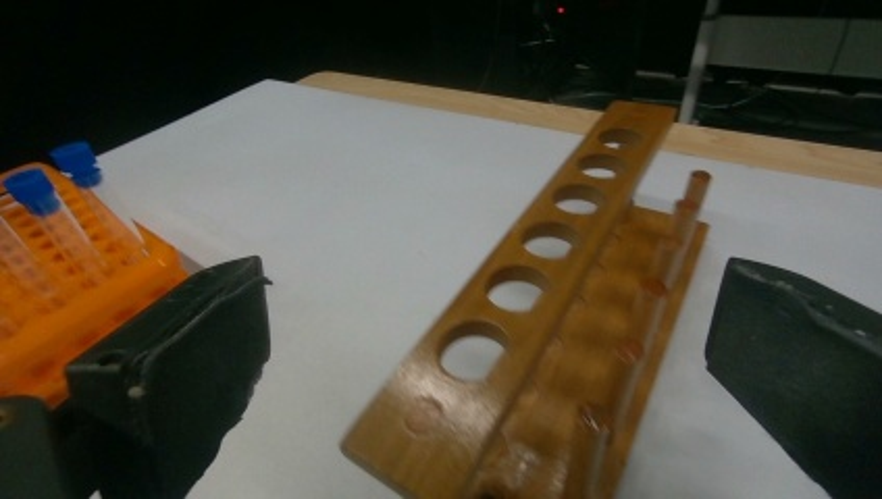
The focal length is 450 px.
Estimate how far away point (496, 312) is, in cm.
14.9
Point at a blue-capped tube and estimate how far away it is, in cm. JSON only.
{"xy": [75, 159], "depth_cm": 22.3}
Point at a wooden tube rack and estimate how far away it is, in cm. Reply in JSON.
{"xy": [523, 431], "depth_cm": 19.1}
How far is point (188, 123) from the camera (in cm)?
55.2
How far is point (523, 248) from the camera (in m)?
0.173
